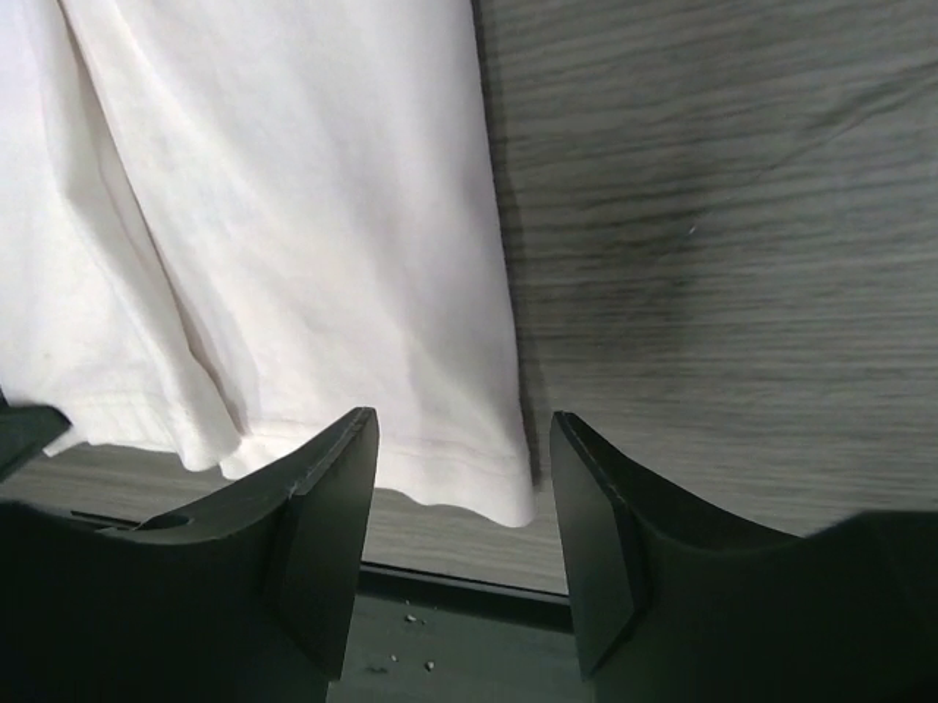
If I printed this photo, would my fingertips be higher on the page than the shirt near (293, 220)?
no
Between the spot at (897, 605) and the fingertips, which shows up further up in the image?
the fingertips
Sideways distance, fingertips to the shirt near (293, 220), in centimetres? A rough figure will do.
left 5
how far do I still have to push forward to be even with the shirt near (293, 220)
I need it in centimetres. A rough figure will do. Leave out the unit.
5
